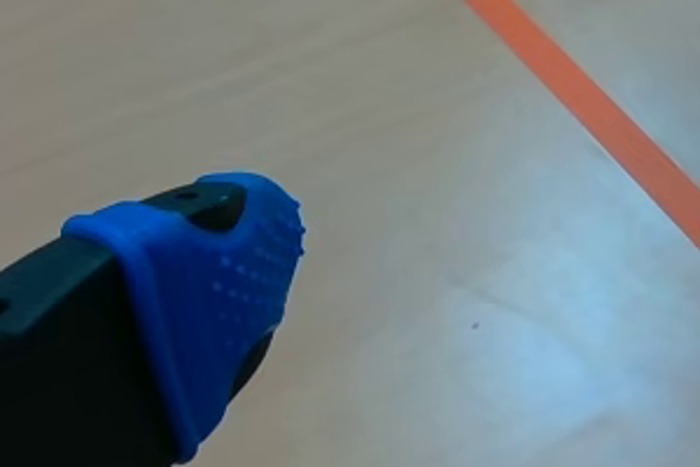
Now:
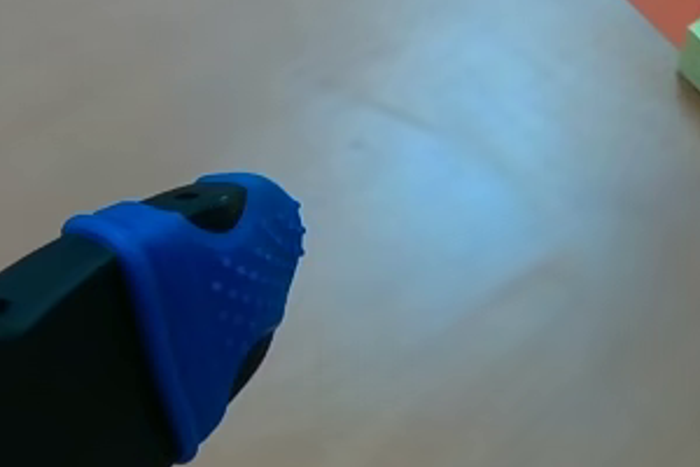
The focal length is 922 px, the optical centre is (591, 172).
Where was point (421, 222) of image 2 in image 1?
[515, 385]
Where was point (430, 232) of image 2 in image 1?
[521, 392]
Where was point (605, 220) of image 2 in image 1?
[650, 391]
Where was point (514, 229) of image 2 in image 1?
[582, 394]
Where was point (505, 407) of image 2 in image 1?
out of view
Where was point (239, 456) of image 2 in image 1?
out of view
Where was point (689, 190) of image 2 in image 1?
out of view
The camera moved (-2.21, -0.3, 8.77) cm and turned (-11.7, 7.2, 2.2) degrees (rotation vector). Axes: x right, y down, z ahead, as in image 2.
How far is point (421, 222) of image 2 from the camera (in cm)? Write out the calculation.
Match in image 1: (515, 385)
Lens distortion: small
Without the rotation = (515, 385) rotated by (11.7, -7.2, -2.2) degrees = (404, 200)
Disparity in y = 200 - 222 = -22 px
Pixels from centre = 200 - 172 = 28 px
Depth = (focal length * move down - pixels from centre * move ahead) / disparity = (922 * (-0.3) - 28 * 8.77) / (-22) = (-276.6 - 245.56) / (-22) = -522.16 / (-22) = 23.7 cm
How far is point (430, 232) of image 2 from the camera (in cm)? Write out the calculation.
Match in image 1: (521, 392)
Lens distortion: small
Without the rotation = (521, 392) rotated by (11.7, -7.2, -2.2) degrees = (411, 206)
Disparity in y = 206 - 232 = -26 px
Pixels from centre = 206 - 172 = 34 px
Depth = (focal length * move down - pixels from centre * move ahead) / disparity = (922 * (-0.3) - 34 * 8.77) / (-26) = (-276.6 - 298.18) / (-26) = -574.78 / (-26) = 22.1 cm
